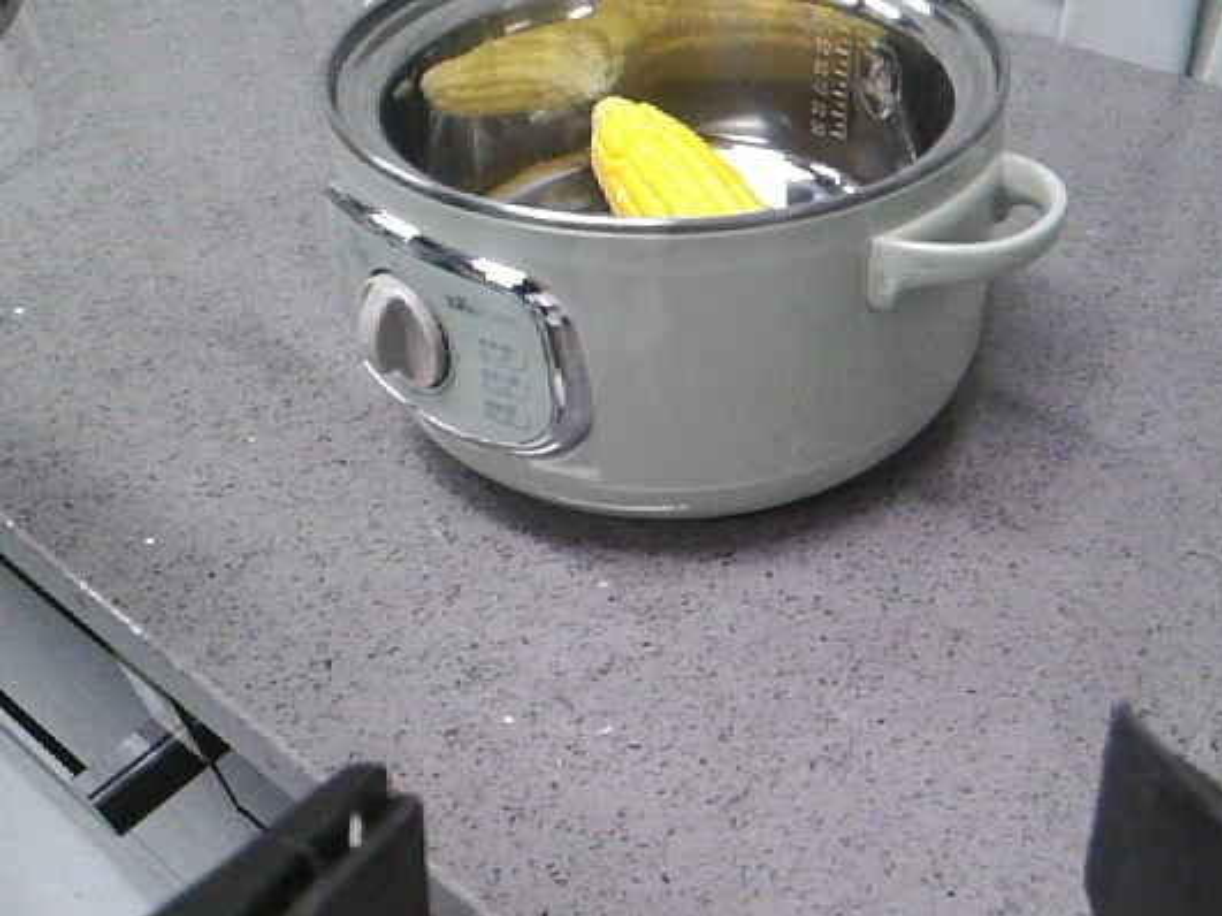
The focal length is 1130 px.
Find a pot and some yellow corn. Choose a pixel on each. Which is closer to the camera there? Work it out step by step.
Pot: at (615, 367), depth: about 34.9 cm
Yellow corn: at (657, 171), depth: about 42.7 cm
Comparison: 34.9 < 42.7
Closer to the camera: pot
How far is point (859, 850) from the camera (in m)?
0.331
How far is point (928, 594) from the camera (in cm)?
40.0
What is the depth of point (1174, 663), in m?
0.379
